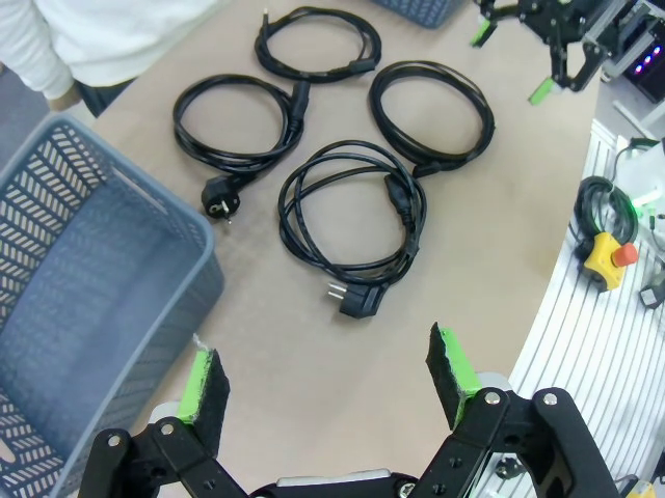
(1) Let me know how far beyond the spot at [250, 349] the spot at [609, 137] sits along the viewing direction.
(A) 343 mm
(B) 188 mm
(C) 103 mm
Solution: (A) 343 mm
